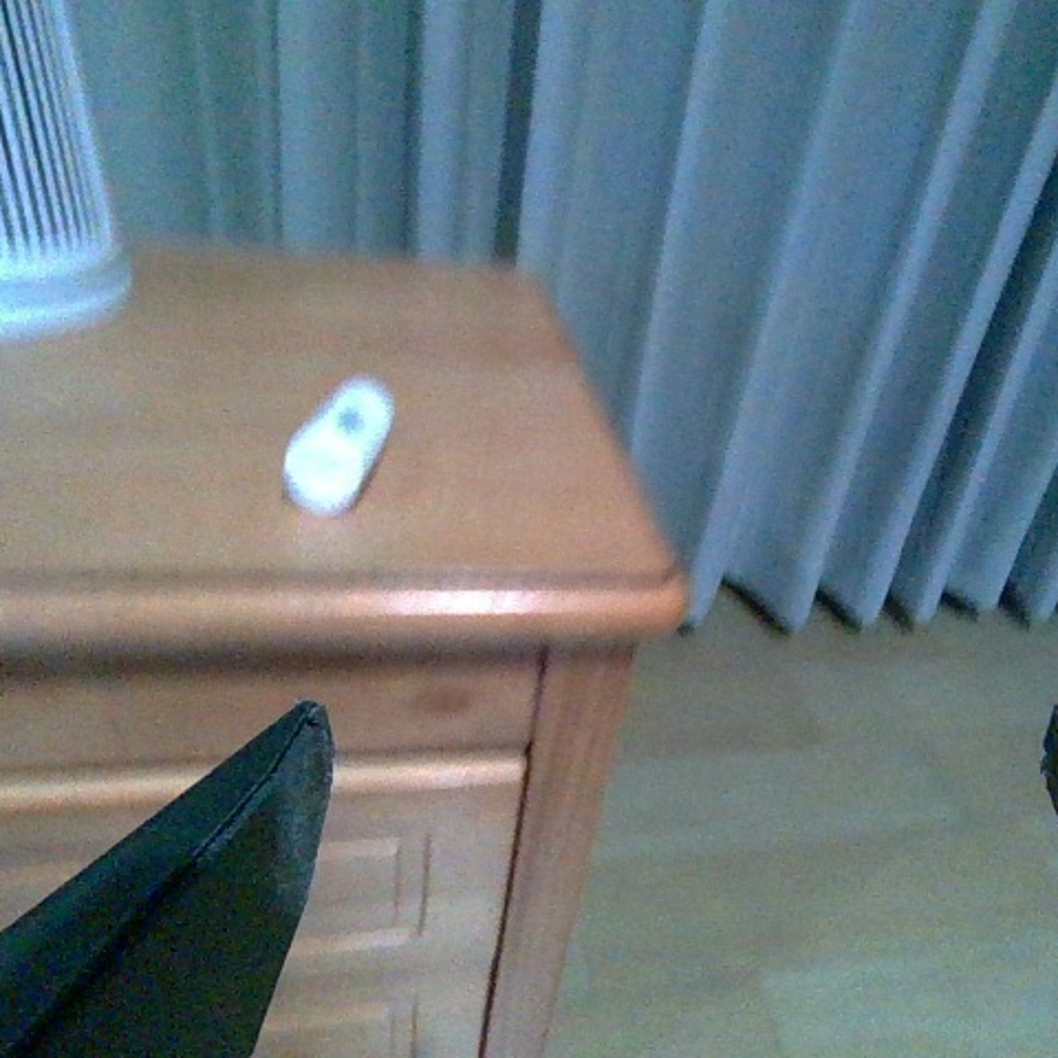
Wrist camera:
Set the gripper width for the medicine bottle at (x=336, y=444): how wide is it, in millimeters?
About 30 mm.
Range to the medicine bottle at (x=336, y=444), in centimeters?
33.2 cm from the camera.
